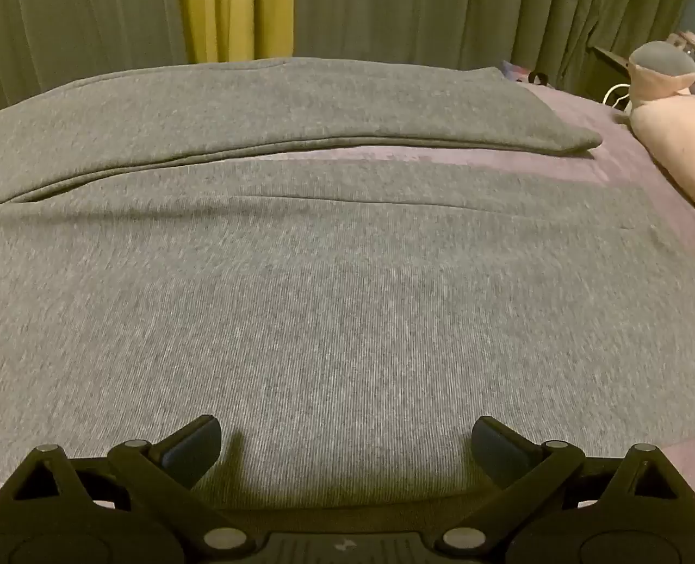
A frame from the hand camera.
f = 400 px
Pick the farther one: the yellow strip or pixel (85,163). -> yellow strip
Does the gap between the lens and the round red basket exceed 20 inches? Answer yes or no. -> Not visible
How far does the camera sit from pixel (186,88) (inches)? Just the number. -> 12.8
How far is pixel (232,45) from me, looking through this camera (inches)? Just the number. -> 35.9
